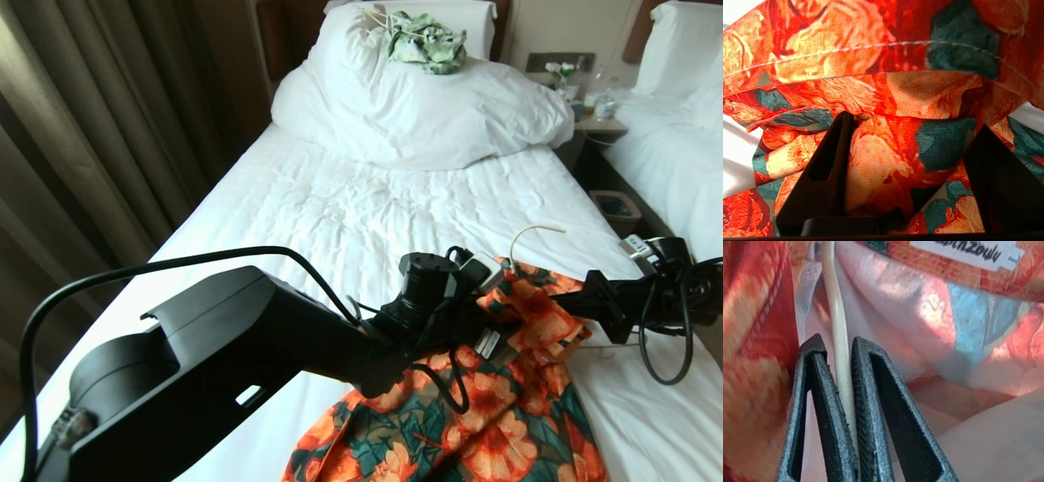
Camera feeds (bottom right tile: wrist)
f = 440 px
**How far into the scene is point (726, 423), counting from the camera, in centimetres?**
13.0 centimetres

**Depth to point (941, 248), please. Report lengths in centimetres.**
17.5 centimetres

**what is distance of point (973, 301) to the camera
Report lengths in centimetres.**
19.9 centimetres

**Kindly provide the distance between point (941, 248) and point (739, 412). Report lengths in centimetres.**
9.8 centimetres

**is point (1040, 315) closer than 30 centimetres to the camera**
yes

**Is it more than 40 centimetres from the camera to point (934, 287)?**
no

